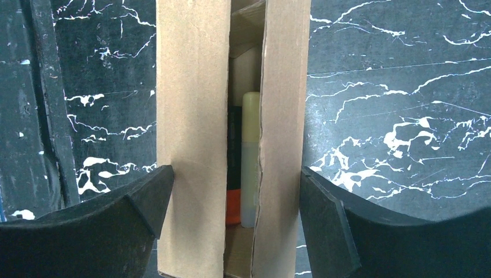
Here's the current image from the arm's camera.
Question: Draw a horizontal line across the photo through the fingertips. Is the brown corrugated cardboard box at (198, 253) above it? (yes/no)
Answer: no

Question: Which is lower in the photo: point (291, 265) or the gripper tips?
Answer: point (291, 265)

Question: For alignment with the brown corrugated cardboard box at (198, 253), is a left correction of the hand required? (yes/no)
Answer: yes

